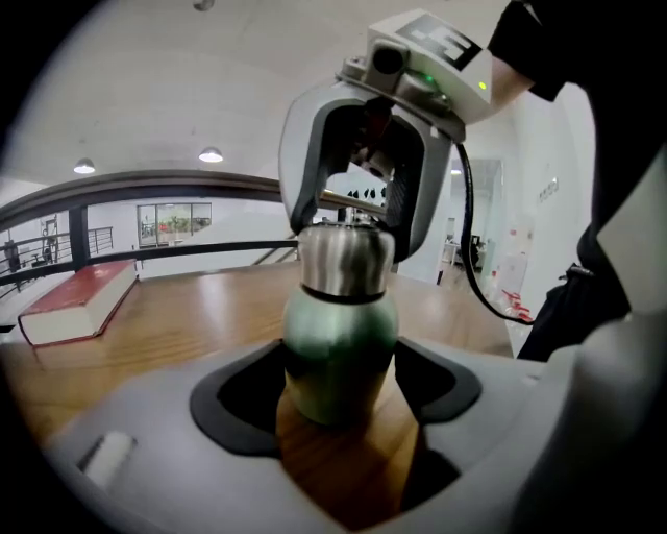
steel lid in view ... Yes
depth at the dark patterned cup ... Not in this picture
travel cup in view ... Yes
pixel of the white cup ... Not in the image
